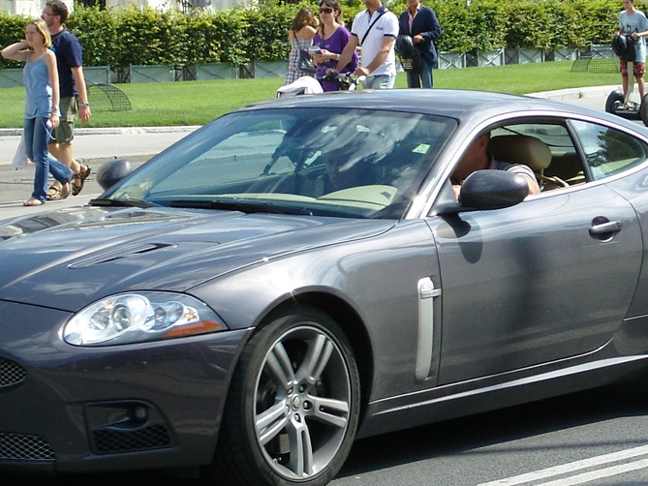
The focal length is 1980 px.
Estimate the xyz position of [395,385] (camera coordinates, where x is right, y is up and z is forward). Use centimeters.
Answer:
(26, -52, 720)

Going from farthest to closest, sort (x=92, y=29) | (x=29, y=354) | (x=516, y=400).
(x=92, y=29)
(x=516, y=400)
(x=29, y=354)

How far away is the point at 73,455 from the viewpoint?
21.3 ft

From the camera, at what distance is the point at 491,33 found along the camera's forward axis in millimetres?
46288

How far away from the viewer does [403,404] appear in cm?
726

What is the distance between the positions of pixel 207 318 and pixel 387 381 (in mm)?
883

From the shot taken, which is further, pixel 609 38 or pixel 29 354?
pixel 609 38

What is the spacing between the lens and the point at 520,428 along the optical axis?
8299 millimetres

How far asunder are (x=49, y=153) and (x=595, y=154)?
13.5 meters

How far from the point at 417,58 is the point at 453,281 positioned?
55.3 feet

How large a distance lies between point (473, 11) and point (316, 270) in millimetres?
39178

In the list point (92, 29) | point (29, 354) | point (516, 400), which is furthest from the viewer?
point (92, 29)

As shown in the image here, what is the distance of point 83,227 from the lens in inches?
291

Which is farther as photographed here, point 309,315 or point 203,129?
point 203,129

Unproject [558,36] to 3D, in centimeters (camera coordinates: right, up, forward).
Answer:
(565, 498, 4775)

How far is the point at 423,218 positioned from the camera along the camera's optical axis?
24.4 feet

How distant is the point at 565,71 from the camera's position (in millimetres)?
39331

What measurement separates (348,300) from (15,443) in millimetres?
1254

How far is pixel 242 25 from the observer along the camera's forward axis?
43995 millimetres

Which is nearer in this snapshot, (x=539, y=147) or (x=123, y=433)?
(x=123, y=433)

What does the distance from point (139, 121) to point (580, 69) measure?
1156 centimetres

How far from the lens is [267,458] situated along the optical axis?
678 centimetres

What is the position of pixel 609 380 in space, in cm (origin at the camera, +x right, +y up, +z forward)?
(119, -57, 821)
